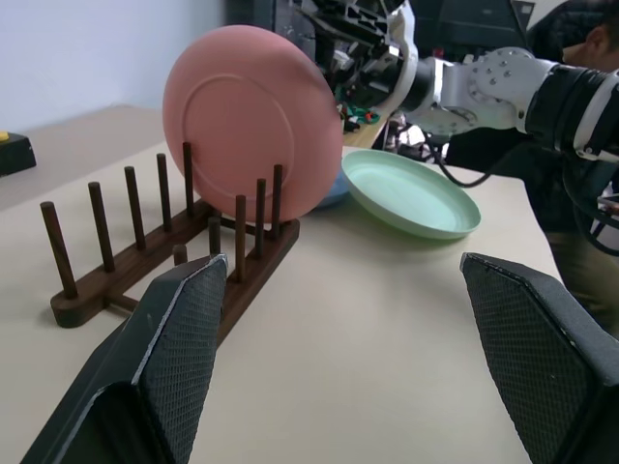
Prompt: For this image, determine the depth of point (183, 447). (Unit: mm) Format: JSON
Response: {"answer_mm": 69}

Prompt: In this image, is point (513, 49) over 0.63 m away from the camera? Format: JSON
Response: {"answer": false}

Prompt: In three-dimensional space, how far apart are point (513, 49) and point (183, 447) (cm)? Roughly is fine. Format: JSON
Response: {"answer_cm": 39}

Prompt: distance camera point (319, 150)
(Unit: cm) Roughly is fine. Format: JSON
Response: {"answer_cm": 34}

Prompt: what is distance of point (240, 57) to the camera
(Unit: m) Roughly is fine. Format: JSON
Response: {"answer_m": 0.31}

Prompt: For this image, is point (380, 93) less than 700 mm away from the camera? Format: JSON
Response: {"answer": true}

